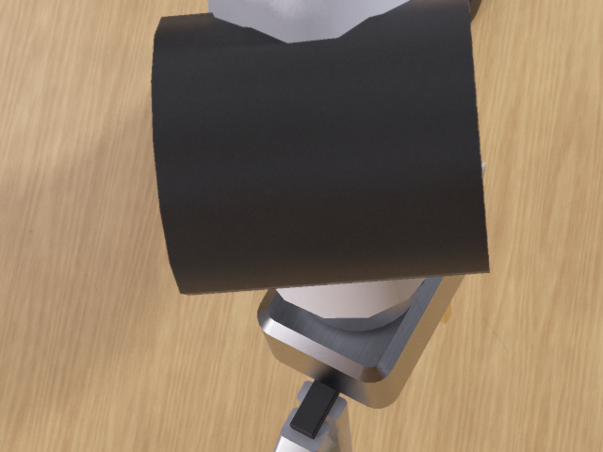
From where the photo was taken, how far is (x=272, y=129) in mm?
583

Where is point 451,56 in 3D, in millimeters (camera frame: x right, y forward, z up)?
(40, 584, 45)

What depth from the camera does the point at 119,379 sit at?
1.17m

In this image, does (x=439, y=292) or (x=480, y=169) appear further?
(x=439, y=292)

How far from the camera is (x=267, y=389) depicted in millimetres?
1160

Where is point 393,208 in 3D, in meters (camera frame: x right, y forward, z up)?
(0.024, 0.586, 0.005)

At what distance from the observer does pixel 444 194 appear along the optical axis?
583 mm

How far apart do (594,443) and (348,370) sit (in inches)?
17.24

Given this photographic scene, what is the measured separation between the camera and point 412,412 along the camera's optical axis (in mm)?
1149

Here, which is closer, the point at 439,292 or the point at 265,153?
the point at 265,153

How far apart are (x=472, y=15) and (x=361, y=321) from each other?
509mm

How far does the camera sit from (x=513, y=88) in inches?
46.91

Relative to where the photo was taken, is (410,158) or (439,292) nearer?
(410,158)

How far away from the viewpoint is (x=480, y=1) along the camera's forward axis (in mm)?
1197

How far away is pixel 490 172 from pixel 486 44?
2.88 inches

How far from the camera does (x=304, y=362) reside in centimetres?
74.2

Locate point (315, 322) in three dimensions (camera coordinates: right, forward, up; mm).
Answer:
(5, 727, -32)

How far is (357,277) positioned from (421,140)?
0.160 feet

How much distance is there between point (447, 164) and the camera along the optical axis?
581 millimetres

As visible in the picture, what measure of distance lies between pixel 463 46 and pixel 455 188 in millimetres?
38

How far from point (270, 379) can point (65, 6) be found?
0.806ft
